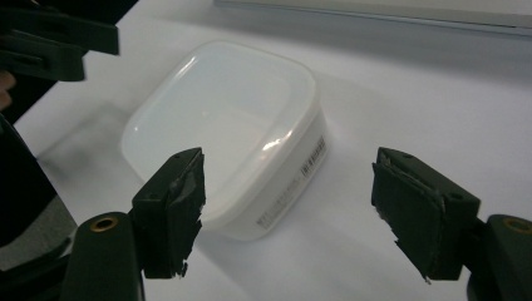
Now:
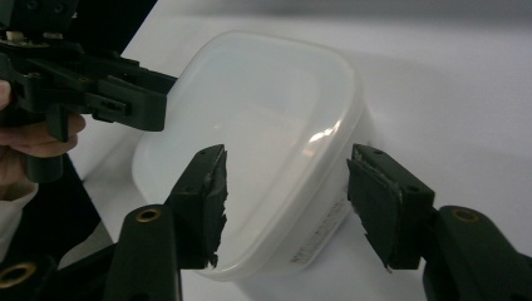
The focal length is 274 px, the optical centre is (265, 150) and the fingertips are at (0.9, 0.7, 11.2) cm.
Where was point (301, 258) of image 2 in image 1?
[264, 223]
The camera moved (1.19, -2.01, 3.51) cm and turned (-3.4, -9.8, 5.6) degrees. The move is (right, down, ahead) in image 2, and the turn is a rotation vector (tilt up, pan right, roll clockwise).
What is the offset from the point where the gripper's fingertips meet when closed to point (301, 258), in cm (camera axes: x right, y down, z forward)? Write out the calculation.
Same point in image 1: (264, 223)
Lens distortion: small
Corrected for the turn = (264, 223) rotated by (3.4, 9.8, -5.6) degrees = (317, 204)
Disparity in y = 204 - 258 = -54 px
Pixels from centre = 204 - 150 = 54 px
Depth = (focal length · move down - pixels from centre · move ahead) / disparity = (274 · (-2.01) - 54 · 3.51) / (-54) = (-550.74 - 189.54) / (-54) = -740.28 / (-54) = 13.7 cm
Right of the camera = (x - centre x) · depth / focal length = (301 - 265) · 13.7 / 274 = 1.8 cm
Down from the camera = (y - centre y) · depth / focal length = (258 - 150) · 13.7 / 274 = 5.4 cm
From the fingertips = (right, down, depth) - fingertips = (1.8, 5.4, 13.7) - (0.9, 0.7, 11.2) = (0.9, 4.7, 2.5) cm
Between the fingers? no
